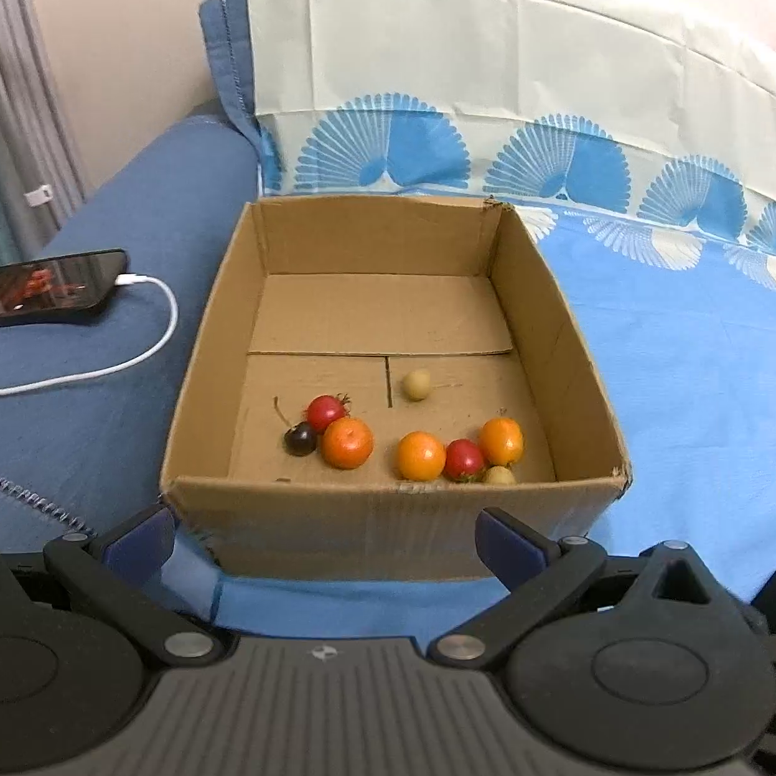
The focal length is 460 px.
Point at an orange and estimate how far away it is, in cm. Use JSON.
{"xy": [421, 455], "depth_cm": 33.0}
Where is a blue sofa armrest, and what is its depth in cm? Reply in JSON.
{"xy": [14, 470], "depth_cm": 23.1}
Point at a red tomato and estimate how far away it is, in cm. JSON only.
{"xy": [466, 461], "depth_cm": 33.2}
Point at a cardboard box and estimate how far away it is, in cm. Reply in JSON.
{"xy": [335, 292], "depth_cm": 50.2}
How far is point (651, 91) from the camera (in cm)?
48.7
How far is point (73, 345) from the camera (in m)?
0.293
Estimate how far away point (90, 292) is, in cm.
30.5
